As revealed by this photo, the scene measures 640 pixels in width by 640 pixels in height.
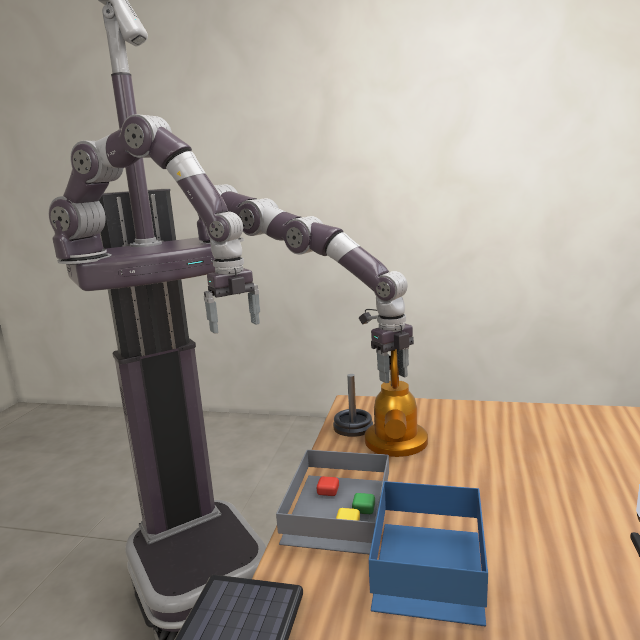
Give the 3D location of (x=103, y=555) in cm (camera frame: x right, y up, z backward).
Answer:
(-86.4, -94.0, -212.2)

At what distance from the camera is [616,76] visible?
7.807 feet

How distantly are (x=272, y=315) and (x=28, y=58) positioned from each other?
6.465 feet

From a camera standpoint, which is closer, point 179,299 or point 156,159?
point 156,159

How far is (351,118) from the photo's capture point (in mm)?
2676

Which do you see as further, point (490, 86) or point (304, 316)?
point (304, 316)

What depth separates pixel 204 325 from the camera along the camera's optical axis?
125.62 inches

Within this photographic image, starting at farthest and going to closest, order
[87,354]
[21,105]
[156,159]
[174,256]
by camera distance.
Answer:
1. [87,354]
2. [21,105]
3. [174,256]
4. [156,159]

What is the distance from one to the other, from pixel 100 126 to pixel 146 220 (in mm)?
1816

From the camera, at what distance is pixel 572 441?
1.33 meters

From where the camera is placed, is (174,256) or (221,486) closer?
(174,256)

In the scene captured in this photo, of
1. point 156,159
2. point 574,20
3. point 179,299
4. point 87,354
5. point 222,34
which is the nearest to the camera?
point 156,159

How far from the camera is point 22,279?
11.107 feet

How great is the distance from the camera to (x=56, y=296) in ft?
11.04

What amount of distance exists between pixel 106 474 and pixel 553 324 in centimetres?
241.5

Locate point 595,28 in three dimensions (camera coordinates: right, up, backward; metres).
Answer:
(1.216, 1.287, -2.346)

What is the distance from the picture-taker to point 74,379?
351.7 centimetres

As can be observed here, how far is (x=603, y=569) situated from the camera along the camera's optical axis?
0.92 meters

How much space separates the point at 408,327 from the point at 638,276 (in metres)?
1.88

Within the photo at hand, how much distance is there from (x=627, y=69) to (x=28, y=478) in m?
3.46

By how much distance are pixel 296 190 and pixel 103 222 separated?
5.263 feet

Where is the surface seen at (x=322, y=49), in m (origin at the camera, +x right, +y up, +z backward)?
(0.012, 1.331, -2.616)

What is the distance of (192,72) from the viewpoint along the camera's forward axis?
2.79 m
